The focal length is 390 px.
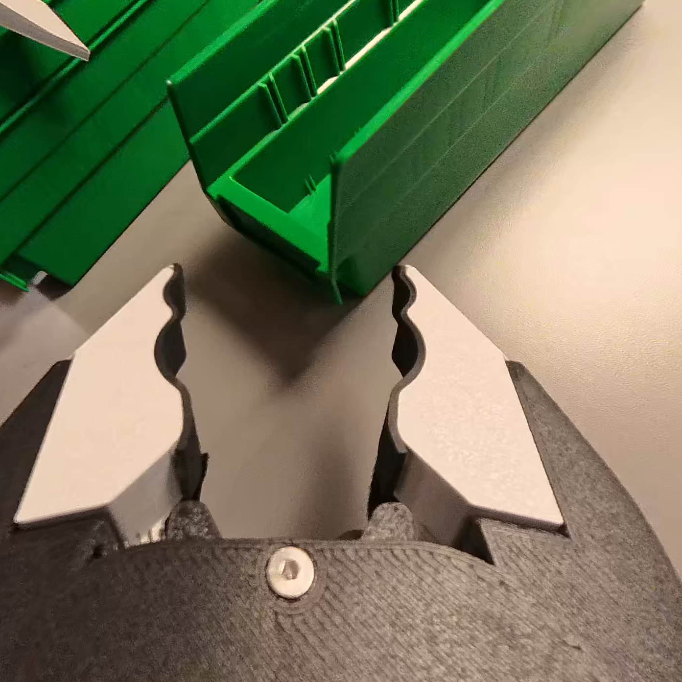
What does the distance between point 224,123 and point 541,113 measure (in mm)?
184

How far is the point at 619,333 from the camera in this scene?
17.9 centimetres

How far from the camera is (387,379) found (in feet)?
0.623

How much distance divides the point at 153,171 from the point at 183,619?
0.298 meters

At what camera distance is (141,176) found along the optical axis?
0.856ft

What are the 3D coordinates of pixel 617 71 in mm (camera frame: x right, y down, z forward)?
(156, -158, 235)

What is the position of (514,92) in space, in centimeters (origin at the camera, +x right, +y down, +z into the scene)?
(8.0, -11.9, 18.7)

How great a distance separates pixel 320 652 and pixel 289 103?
0.214m

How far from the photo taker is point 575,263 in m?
0.194

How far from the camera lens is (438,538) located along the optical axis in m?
0.075

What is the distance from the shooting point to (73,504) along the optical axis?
5.9 cm

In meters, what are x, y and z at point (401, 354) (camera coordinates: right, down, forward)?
(0.015, 0.003, 0.113)

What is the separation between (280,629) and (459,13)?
1.042 ft

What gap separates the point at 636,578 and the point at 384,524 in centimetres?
3.5

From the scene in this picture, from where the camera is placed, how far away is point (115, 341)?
0.087 meters

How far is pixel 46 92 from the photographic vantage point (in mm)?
184

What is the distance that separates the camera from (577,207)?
20.6 cm
